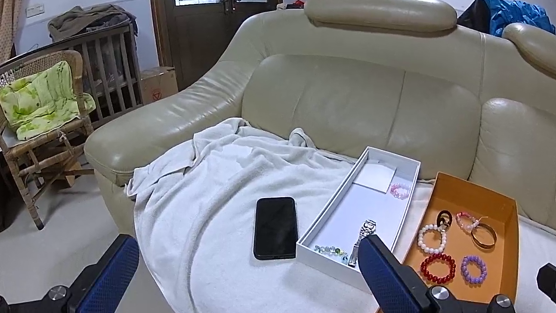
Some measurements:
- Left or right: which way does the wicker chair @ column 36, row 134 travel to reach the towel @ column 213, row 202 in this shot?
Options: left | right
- right
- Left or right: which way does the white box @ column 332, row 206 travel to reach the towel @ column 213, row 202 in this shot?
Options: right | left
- left
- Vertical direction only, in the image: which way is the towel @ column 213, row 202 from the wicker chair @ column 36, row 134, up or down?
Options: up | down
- down
